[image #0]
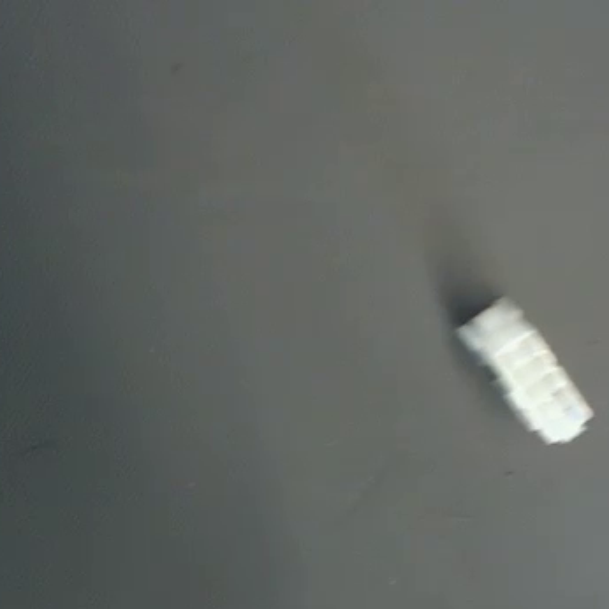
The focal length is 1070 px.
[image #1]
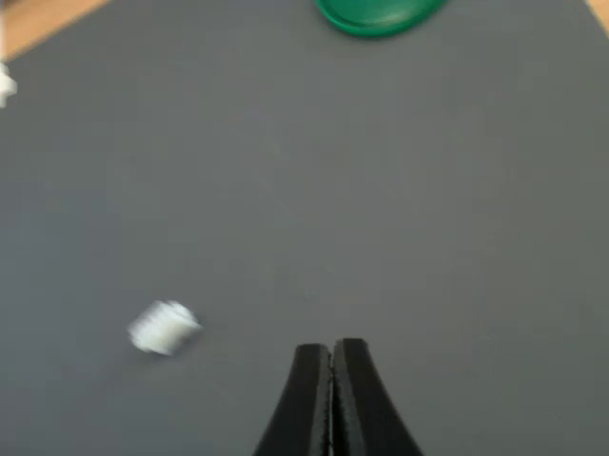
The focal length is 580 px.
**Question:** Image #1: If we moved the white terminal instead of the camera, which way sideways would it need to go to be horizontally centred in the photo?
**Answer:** right

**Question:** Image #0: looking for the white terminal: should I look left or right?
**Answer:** right

